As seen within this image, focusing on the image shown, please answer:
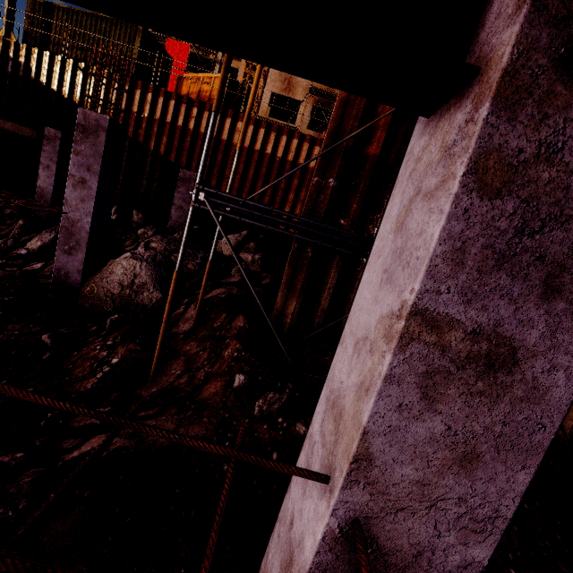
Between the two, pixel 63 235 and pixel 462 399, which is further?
pixel 63 235

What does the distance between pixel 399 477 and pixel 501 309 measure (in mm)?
644

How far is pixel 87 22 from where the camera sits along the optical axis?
42.9ft

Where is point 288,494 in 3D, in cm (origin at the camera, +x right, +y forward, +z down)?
(1, 162, 118)

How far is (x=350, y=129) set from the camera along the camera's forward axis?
4.88 metres

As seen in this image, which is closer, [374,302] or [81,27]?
[374,302]

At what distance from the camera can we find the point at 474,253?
84cm

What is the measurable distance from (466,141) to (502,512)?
4.01 feet

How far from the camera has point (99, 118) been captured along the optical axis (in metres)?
5.47

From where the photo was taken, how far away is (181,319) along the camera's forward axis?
5727 millimetres

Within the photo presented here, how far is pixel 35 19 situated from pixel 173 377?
19.6 metres

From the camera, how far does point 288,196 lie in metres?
12.9

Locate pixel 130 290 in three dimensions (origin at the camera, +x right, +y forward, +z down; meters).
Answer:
(-3.31, 6.06, 0.09)

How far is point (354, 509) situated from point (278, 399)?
2363 millimetres

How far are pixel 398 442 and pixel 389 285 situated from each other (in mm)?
535

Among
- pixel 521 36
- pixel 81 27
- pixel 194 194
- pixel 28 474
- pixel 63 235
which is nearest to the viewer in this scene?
pixel 521 36

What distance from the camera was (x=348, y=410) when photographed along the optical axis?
3.61ft

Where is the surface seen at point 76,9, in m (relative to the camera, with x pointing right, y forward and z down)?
(-9.54, 13.02, -12.60)

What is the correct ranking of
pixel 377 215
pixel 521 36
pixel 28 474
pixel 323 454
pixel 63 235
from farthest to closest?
pixel 63 235
pixel 377 215
pixel 28 474
pixel 323 454
pixel 521 36

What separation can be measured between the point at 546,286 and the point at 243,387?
10.9 feet

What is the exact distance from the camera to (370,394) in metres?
0.95

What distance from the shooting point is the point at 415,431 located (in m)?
0.94

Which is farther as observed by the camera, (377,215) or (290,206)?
(290,206)
